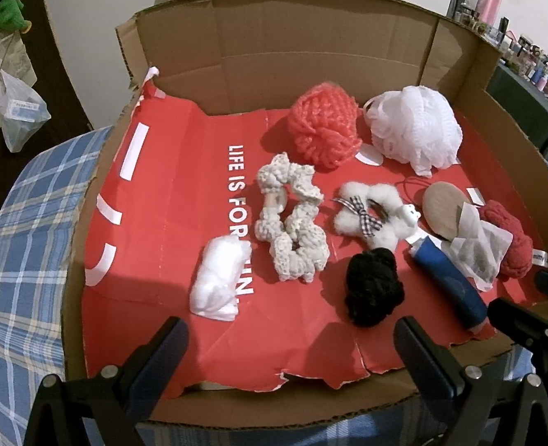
[INFO] pixel (140, 320) camera range (cm): 12
[INFO] pixel (140, 320) / pixel (346, 259) distance (cm): 13
[INFO] pixel (361, 229) depth from viewpoint (cm): 15
[INFO] pixel (268, 299) ↔ pixel (361, 229) distance (cm): 7
[INFO] depth reading for pixel (346, 259) (cm): 16
[INFO] pixel (268, 299) depth estimate (cm): 15
[INFO] viewer distance to pixel (308, 333) (cm): 13
